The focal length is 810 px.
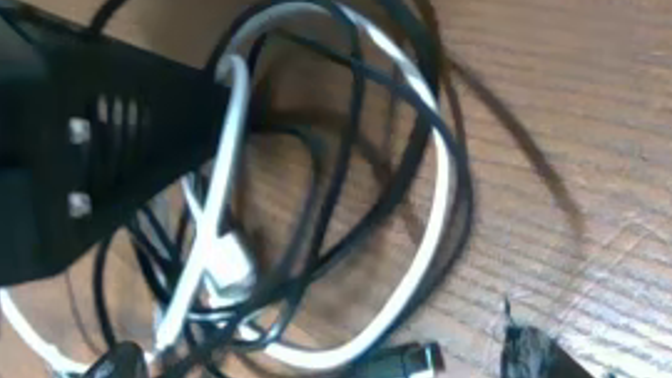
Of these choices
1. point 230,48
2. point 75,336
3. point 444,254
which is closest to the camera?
point 444,254

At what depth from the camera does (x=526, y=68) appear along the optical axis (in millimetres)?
200

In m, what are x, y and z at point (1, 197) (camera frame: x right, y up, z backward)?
(-0.074, -0.002, -0.176)

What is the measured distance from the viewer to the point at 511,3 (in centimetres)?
20.4

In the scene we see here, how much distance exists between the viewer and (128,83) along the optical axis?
0.207 meters

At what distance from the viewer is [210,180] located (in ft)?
0.826

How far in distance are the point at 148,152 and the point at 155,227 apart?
5.8 centimetres

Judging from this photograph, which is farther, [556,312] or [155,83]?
[155,83]

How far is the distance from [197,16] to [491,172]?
5.24 inches

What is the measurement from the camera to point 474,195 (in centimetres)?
20.8

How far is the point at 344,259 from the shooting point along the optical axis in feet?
0.763

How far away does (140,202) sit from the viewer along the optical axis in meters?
0.222

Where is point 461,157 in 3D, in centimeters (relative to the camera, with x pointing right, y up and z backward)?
(3.2, 0.8, -21.0)

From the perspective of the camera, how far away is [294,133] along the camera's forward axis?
0.820ft

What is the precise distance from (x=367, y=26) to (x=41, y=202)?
10.1cm

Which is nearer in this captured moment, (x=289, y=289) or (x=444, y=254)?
(x=444, y=254)

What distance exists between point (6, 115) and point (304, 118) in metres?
0.096

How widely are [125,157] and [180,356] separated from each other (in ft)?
0.286

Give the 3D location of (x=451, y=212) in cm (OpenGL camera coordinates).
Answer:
(3.0, -0.6, -21.1)

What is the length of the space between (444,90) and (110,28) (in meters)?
0.164

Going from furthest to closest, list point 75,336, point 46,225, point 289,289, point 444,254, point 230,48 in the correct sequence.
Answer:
point 75,336 > point 230,48 > point 289,289 > point 444,254 > point 46,225

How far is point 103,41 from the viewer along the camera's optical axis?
21.1cm
